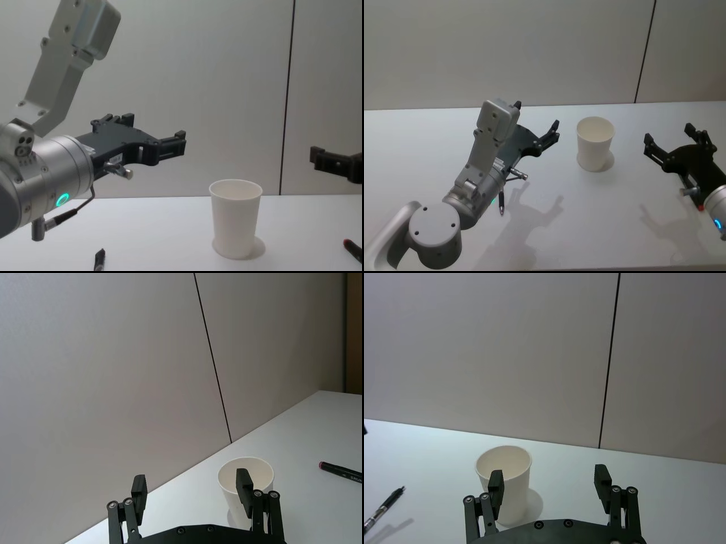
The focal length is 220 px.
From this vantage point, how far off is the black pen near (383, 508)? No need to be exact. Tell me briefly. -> The depth is 390 mm.
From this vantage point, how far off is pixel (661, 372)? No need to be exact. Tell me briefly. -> The depth is 454 mm.
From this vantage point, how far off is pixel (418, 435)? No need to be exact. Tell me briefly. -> The depth is 621 mm.
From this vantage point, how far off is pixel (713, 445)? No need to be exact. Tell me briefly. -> The depth is 497 mm.
